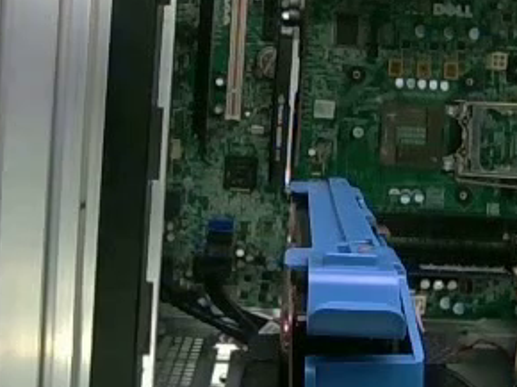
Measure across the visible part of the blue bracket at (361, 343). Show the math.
Actual size ≈ 2.1 cm
Edge pixels: (308, 348), (420, 339)
Size in pixels = sqrt((420 - 308)^2 + (348 - 339)^2) = 112 px
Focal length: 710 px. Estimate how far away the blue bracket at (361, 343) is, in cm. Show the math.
Distance = focal length * actual size / size in pixels = 710 * 2.1 / 112 = 13.3 cm
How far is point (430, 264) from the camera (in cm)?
45.5
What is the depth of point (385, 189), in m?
0.463
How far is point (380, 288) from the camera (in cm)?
13.0
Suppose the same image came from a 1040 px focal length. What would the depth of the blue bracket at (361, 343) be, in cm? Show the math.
Distance = focal length * actual size / size in pixels = 1040 * 2.1 / 112 = 19.5 cm
